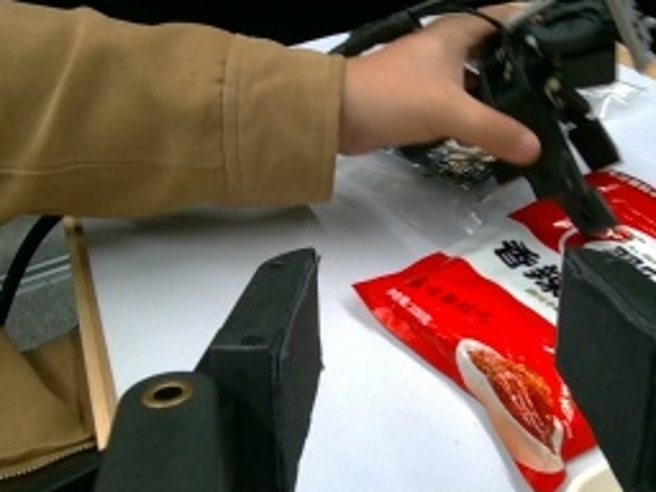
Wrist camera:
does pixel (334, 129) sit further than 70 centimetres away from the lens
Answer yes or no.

No

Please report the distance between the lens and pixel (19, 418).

Its depth is about 33.5 centimetres.

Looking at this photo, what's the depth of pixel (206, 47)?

32.1 centimetres or so.

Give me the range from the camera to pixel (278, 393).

7.3 centimetres.

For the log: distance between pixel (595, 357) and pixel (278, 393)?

My estimate is 5.0 centimetres.

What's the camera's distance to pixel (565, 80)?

About 29.0 centimetres.

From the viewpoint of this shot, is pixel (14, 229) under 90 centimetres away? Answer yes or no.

No

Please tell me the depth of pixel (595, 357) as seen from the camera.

Approximately 8.4 centimetres.

